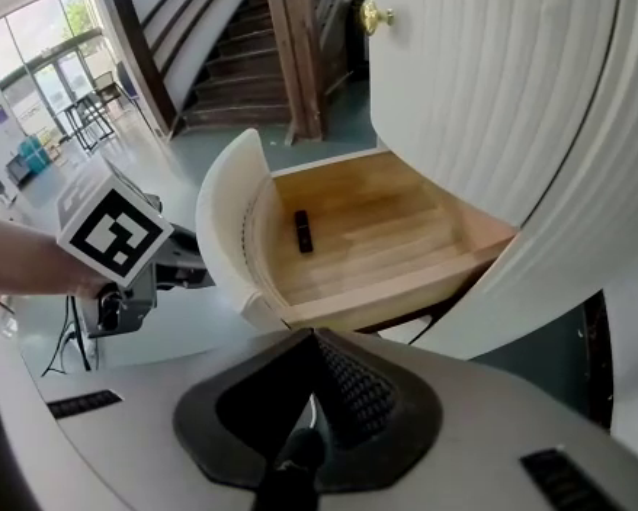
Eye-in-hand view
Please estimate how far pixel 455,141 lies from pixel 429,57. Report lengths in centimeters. Roughly 5.7 centimeters.
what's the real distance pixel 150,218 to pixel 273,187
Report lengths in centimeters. Around 18.8 centimeters, point to point.
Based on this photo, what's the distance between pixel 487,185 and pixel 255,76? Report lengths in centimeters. ~176.7 centimeters
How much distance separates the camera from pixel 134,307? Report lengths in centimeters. About 17.4 centimeters.
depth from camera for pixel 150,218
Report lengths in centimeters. Roughly 14.0 centimeters from the viewpoint.
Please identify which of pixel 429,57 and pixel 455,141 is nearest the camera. That's pixel 429,57.
